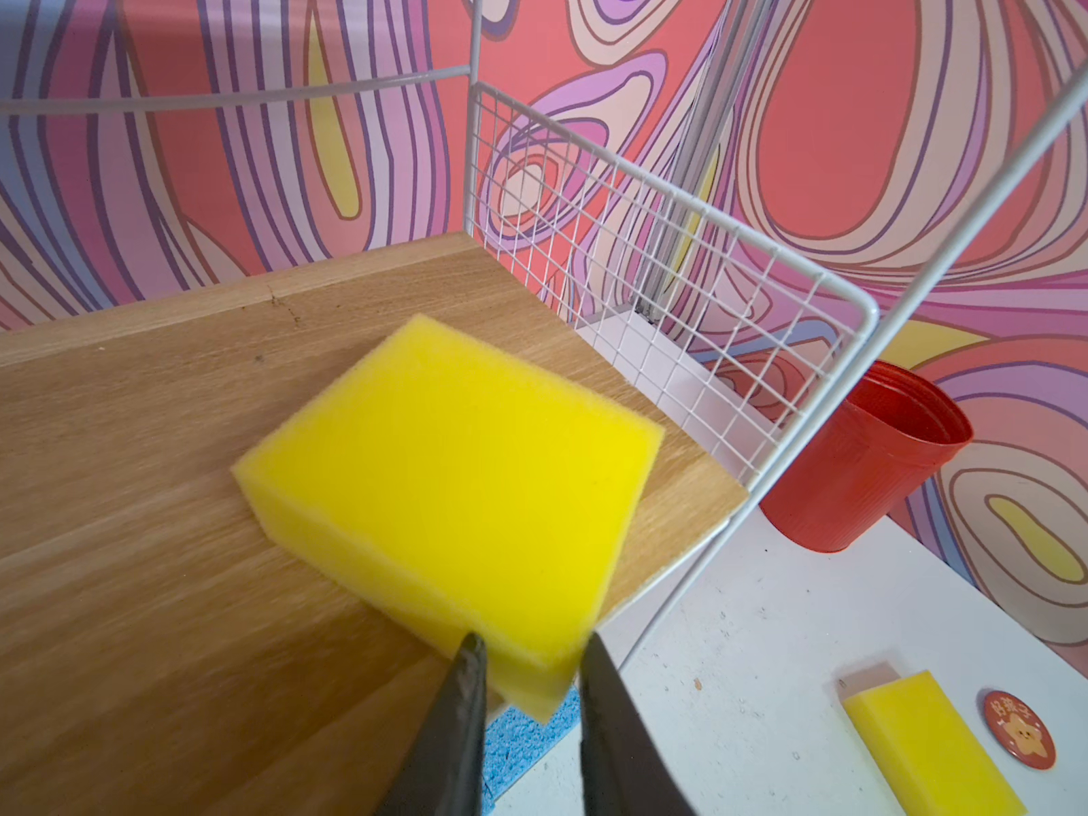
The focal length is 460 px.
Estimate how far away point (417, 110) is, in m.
0.40
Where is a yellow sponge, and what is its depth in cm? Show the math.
Location: (460, 460)
Opposite edges: (327, 388), (608, 582)
Size in pixels = sqrt((608 - 327)**2 + (582 - 388)**2) = 341 px
Real size ~ 8.6 cm
Distance = focal length * real size / size in pixels = 460 * 8.6 / 341 = 11.6 cm
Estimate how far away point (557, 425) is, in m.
0.12
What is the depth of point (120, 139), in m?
0.30
